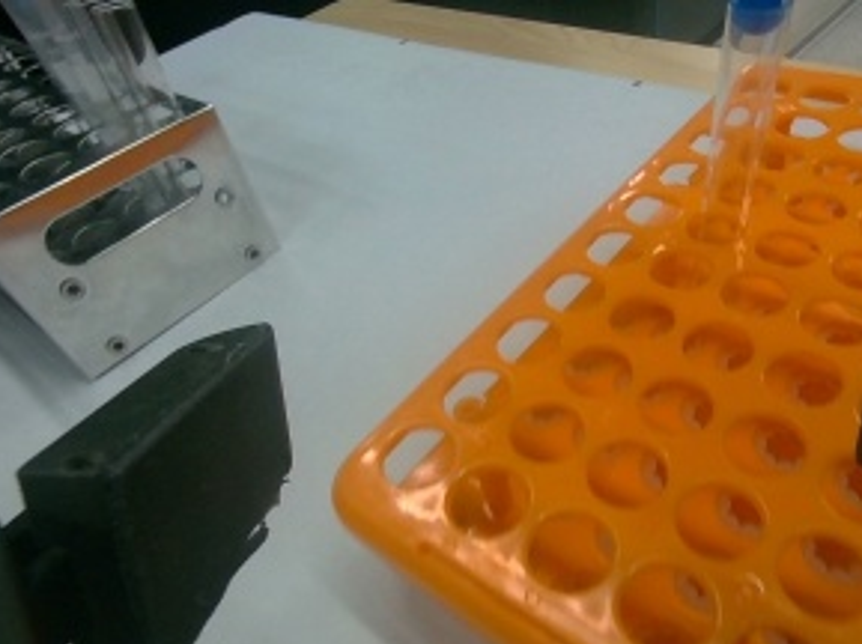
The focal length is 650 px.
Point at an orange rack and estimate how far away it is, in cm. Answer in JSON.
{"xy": [609, 484], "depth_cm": 14.6}
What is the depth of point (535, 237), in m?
0.292
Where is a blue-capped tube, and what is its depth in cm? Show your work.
Pixel: (741, 67)
Edges: (714, 110), (770, 120)
Size in the image = sqrt((770 - 714)**2 + (120 - 110)**2) = 57 px
Actual size ~ 1.5 cm
Depth = focal length * actual size / size in the image = 650 * 1.5 / 57 = 17.1 cm
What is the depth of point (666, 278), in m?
0.190
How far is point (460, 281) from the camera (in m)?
0.279
